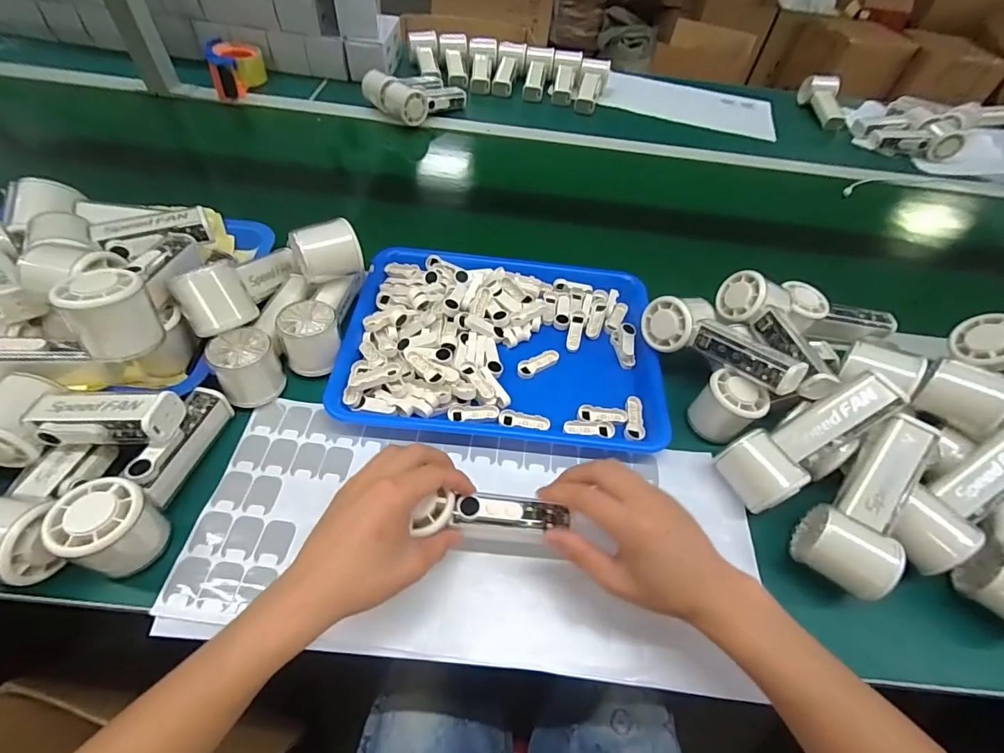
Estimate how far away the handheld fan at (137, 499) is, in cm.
36.3
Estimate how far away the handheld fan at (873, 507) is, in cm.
37.4
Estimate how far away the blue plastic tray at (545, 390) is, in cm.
49.7
